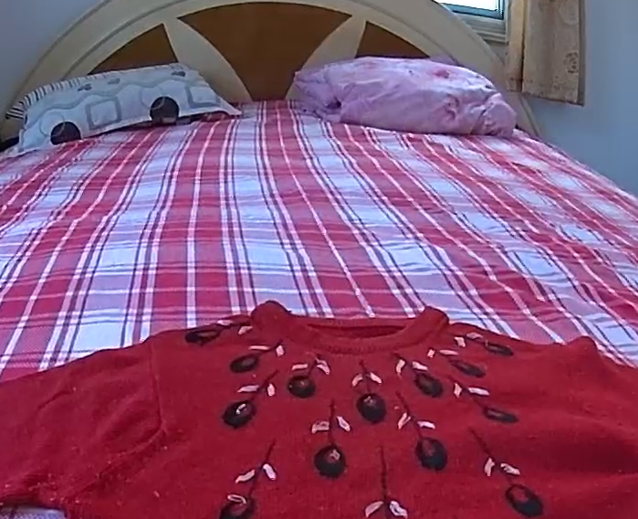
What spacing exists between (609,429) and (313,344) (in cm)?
23.7

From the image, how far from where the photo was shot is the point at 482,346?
0.45 meters

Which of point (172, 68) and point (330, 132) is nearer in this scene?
point (330, 132)

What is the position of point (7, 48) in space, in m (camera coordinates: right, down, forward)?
(-1.056, -0.820, 1.694)

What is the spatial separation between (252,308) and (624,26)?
2.16 meters

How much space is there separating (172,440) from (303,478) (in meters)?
0.09

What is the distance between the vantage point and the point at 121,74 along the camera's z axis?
1464 mm

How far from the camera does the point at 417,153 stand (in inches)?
47.27

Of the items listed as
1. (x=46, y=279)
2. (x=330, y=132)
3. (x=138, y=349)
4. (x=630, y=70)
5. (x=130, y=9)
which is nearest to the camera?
(x=138, y=349)

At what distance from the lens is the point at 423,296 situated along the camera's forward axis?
55.5 cm

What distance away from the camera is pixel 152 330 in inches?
18.43

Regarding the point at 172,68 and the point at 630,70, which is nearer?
the point at 172,68

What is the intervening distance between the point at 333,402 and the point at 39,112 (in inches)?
52.01

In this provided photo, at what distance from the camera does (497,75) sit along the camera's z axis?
1.84 m

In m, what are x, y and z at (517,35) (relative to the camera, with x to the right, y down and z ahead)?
(0.725, -0.824, 1.809)

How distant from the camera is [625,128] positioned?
2.03 meters

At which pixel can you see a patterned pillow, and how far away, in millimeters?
[125,103], 1390 millimeters

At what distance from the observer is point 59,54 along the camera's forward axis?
1710mm
